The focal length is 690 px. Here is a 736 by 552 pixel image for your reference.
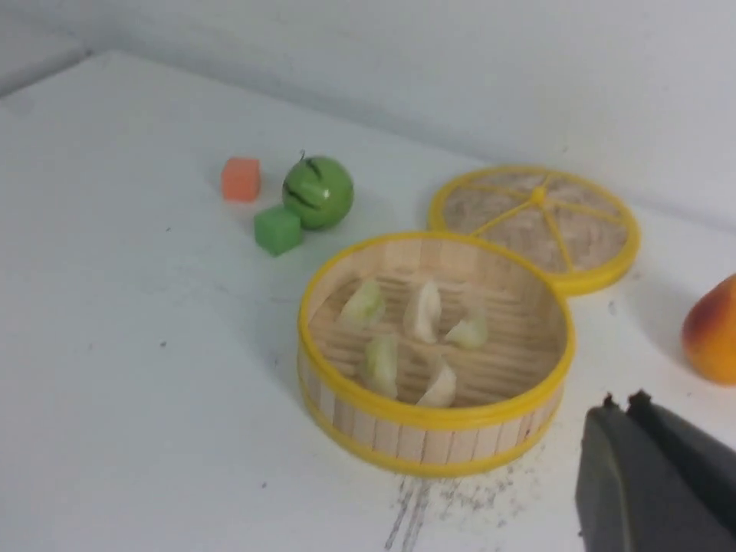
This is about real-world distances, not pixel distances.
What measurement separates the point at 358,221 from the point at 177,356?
268 mm

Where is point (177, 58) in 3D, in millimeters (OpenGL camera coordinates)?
(-309, 352, -1131)

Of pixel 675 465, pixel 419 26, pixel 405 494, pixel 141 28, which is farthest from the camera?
pixel 141 28

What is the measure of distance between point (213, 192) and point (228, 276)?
0.551 ft

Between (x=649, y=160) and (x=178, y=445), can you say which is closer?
(x=178, y=445)

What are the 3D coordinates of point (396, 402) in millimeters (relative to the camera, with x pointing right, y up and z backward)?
(22, -98, -536)

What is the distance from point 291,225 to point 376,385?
0.784 feet

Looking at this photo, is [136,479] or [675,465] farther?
[136,479]

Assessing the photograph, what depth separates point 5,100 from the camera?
3.439 feet

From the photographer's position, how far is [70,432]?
0.544m

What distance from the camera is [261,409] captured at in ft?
1.848

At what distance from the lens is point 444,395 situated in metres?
0.519

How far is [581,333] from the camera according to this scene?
0.640 meters

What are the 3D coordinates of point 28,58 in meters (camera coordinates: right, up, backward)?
(-0.551, 0.353, -1.129)

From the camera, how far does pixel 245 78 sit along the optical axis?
3.495ft

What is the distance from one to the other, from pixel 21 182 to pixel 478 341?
0.611 meters

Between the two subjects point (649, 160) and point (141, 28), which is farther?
point (141, 28)

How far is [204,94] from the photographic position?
105.6 centimetres

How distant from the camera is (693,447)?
0.095m

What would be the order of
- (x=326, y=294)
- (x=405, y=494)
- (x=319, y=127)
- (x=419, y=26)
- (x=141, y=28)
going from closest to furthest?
(x=405, y=494) < (x=326, y=294) < (x=419, y=26) < (x=319, y=127) < (x=141, y=28)

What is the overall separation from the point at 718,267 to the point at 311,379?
44.7cm

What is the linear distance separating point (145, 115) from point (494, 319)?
2.105ft

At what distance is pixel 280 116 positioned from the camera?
99.5 centimetres
